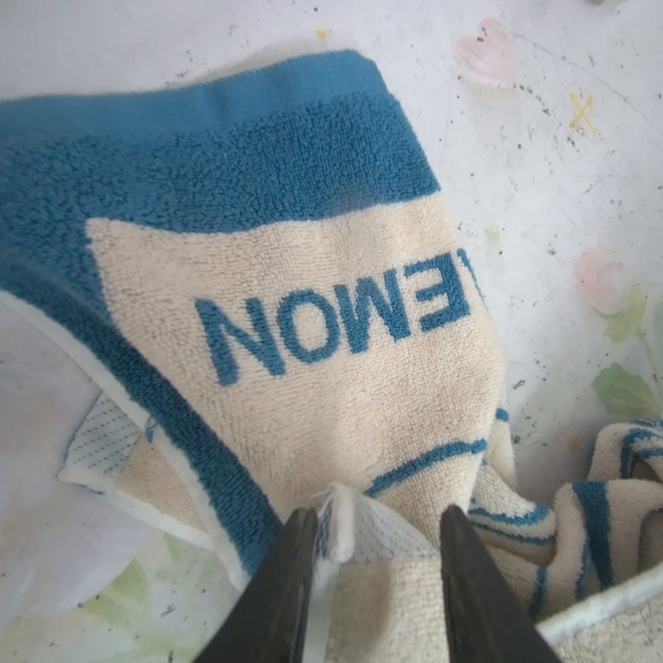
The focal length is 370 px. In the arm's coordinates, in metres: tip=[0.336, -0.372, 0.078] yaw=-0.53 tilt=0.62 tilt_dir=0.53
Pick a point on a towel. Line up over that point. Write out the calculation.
Towel: pixel (220, 226)
Where the gripper would land: (362, 516)
Error right in the picture ≈ -0.040 m
Error up in the picture ≈ 0.083 m
Picture right, in the arm's axes = (cos(yaw), sin(yaw)) = (cos(-0.53), sin(-0.53)) = (0.863, -0.506)
Picture up, in the arm's axes = (-sin(yaw), cos(yaw)) = (0.506, 0.863)
Move = error right × picture right + error up × picture up = -0.040 × (0.863, -0.506) + 0.083 × (0.506, 0.863) = (0.007, 0.092) m
New position = tip + move = (0.336, -0.372) + (0.007, 0.092) = (0.343, -0.280) m
Length of the move = √(0.007² + 0.092²) = 0.092 m
Lined up already (within 0.02 m)? 0.092 ≥ 0.02, so no
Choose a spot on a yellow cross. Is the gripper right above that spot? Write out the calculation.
Yellow cross: pixel (581, 106)
Where the gripper would land: (362, 516)
Error right in the picture ≈ 0.146 m
Error up in the picture ≈ 0.170 m
Picture right, in the arm's axes = (cos(yaw), sin(yaw)) = (cos(-0.53), sin(-0.53)) = (0.863, -0.506)
Picture up, in the arm's axes = (-sin(yaw), cos(yaw)) = (0.506, 0.863)
Move = error right × picture right + error up × picture up = 0.146 × (0.863, -0.506) + 0.170 × (0.506, 0.863) = (0.212, 0.073) m
New position = tip + move = (0.336, -0.372) + (0.212, 0.073) = (0.548, -0.299) m
Length of the move = √(0.212² + 0.073²) = 0.224 m
Lined up (within 0.02 m)? 0.224 ≥ 0.02, so no
